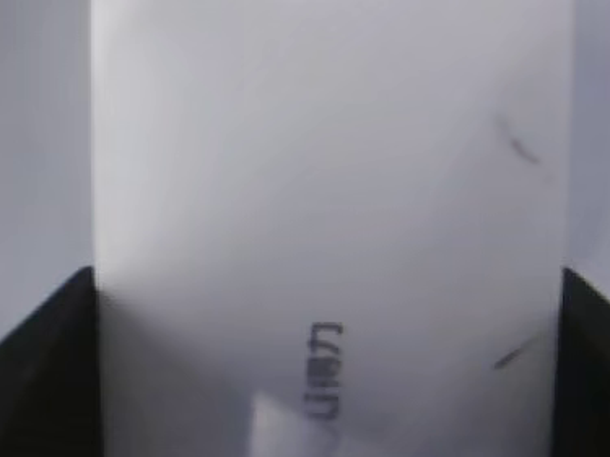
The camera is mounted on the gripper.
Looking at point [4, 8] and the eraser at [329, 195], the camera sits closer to the eraser at [329, 195].
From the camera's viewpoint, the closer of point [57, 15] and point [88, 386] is point [88, 386].
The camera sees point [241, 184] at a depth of 0.101 m.
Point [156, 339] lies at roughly 0.106 m from the camera.
